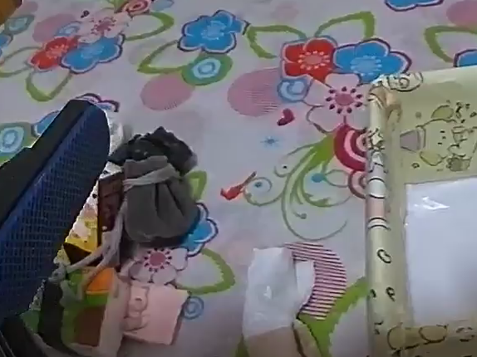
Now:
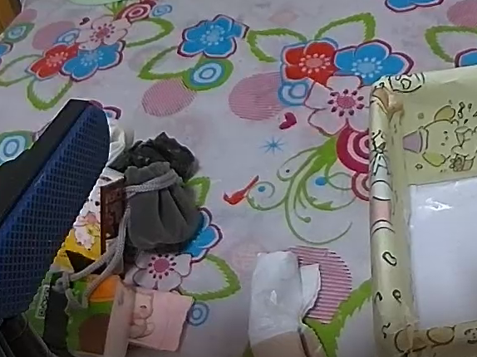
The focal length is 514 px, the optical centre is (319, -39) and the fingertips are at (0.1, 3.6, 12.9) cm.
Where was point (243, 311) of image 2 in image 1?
[238, 306]
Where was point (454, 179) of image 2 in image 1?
[451, 179]
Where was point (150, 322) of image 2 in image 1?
[145, 315]
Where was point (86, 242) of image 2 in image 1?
[82, 235]
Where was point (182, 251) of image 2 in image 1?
[178, 245]
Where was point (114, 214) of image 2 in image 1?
[111, 207]
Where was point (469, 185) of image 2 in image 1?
[466, 185]
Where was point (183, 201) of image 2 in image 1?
[180, 195]
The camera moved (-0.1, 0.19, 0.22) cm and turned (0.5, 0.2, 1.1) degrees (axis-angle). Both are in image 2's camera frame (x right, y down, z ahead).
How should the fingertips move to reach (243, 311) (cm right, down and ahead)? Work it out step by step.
Match in image 1: (238, 306)
Lens distortion: too large to triangulate
Depth ≈ 24.6 cm
Right of the camera ≈ -4.4 cm
Down from the camera ≈ 20.5 cm
From the fingertips = (right, down, depth) - fingertips = (-4.4, 20.5, 24.6) - (0.1, 3.6, 12.9) = (-4.5, 16.9, 11.7) cm
Would the fingertips close on that exact spot? no
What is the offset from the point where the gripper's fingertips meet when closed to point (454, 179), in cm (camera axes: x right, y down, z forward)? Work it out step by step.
Match in image 1: (451, 179)
Lens distortion: too large to triangulate
Depth ≈ 29.8 cm
Right of the camera ≈ 8.6 cm
Down from the camera ≈ 13.9 cm
From the fingertips = (right, down, depth) - fingertips = (8.6, 13.9, 29.8) - (0.1, 3.6, 12.9) = (8.5, 10.3, 16.9) cm
Would the fingertips close on that exact spot? no
